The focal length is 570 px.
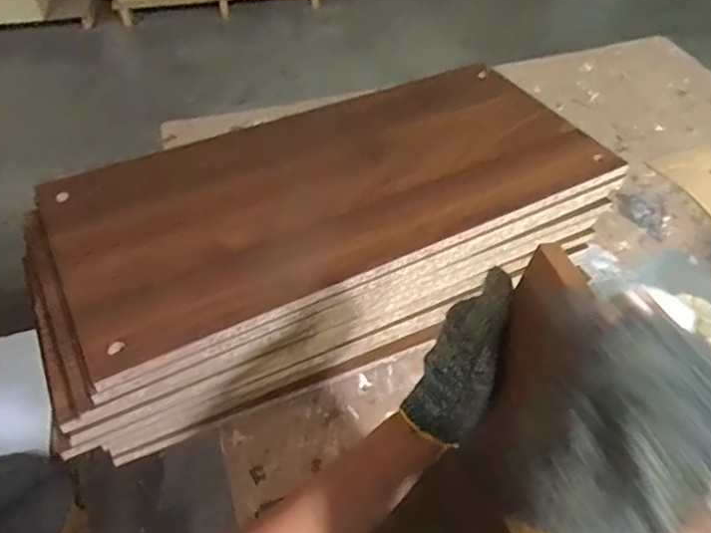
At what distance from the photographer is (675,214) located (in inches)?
38.77

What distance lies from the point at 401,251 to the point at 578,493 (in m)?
0.408

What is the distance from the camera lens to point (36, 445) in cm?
163.4

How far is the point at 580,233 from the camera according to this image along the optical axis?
79.2cm

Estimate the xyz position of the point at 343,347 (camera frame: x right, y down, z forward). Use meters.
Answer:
(-0.015, 0.103, 0.734)

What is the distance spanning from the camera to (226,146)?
80.3cm

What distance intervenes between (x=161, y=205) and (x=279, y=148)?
0.185 meters

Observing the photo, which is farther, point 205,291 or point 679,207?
point 679,207

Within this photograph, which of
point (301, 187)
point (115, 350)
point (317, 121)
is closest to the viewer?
point (115, 350)

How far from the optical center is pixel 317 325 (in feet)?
2.144

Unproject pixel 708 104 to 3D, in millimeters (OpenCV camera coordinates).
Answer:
(727, -335, 1179)

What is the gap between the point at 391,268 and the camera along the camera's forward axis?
0.643 metres

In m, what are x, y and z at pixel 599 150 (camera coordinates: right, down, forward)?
(0.333, -0.158, 0.781)

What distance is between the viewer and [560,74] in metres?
1.228

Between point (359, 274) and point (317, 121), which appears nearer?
point (359, 274)

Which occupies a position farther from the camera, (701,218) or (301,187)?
(701,218)

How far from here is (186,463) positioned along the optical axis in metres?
1.459

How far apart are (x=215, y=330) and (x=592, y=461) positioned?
15.92 inches

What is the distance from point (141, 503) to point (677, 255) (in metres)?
1.330

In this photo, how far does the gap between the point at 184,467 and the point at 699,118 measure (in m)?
1.419

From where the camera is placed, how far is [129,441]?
0.669 meters

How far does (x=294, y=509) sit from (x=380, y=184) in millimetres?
420

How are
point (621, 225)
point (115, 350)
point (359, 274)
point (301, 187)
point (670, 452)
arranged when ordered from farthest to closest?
point (621, 225)
point (301, 187)
point (359, 274)
point (115, 350)
point (670, 452)
